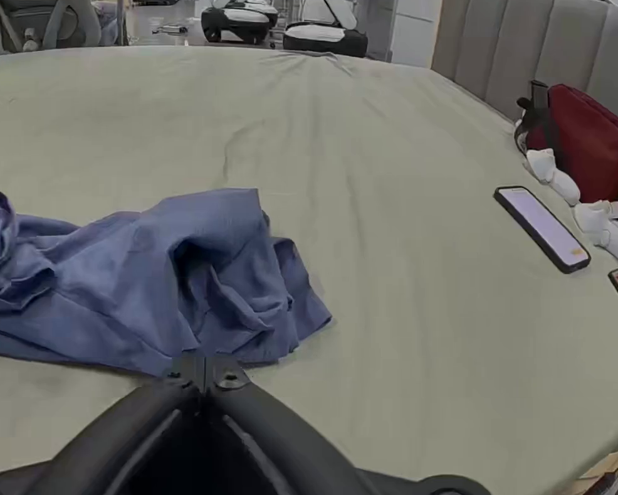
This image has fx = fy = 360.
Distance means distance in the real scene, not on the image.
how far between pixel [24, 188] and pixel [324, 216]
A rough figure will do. 0.33 m or so.
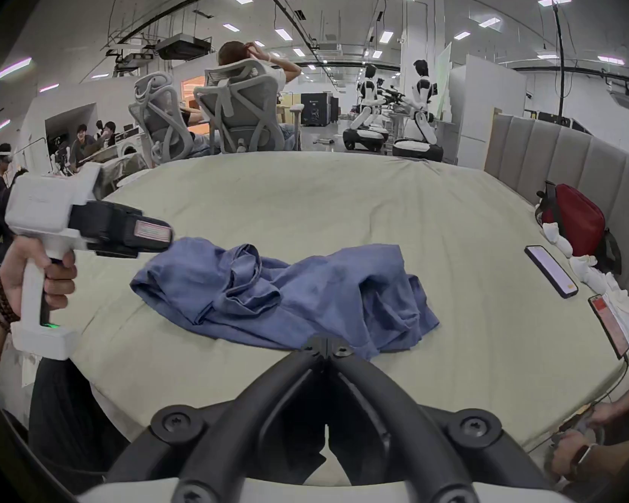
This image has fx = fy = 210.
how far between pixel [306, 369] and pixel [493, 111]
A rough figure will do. 1.35 m or so.
